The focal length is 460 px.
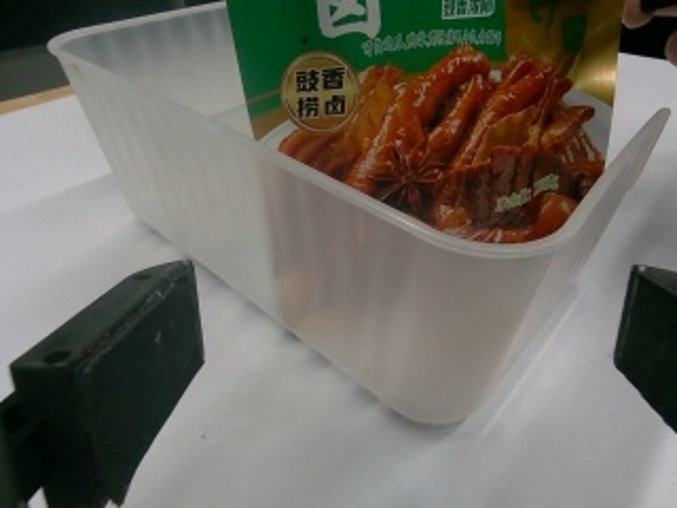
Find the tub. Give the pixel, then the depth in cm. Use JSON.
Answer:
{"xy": [379, 286], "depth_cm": 13.4}

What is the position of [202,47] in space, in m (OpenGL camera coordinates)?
(-0.076, 0.116, -0.261)

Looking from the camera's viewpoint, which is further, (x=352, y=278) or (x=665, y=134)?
(x=665, y=134)

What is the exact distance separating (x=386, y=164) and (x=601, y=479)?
5.39 inches

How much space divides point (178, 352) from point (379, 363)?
0.285 ft

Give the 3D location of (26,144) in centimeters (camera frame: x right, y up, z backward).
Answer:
(-22.0, 7.7, -33.4)

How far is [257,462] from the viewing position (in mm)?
161

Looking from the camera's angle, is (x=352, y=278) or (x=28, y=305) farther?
(x=28, y=305)

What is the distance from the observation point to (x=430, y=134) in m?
0.178

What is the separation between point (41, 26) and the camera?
4.960ft

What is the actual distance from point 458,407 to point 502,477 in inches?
1.09

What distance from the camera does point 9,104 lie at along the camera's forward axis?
0.406m

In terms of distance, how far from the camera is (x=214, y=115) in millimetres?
279

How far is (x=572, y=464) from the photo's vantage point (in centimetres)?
15.6

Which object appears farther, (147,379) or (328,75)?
(328,75)

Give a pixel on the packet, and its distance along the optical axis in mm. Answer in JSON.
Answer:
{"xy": [422, 104], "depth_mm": 176}

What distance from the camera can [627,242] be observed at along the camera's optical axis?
250 mm

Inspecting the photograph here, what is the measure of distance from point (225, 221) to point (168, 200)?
48mm

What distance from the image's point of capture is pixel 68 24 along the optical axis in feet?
5.152
